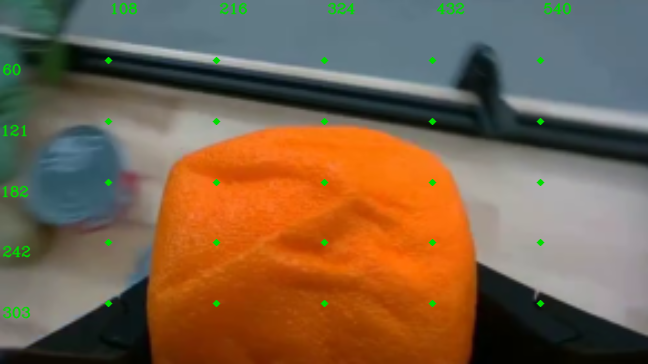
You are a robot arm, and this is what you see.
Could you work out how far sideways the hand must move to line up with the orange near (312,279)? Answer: Roughly 0.2 in left for the orange near (312,279).
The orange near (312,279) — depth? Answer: Looks like 2.6 in.
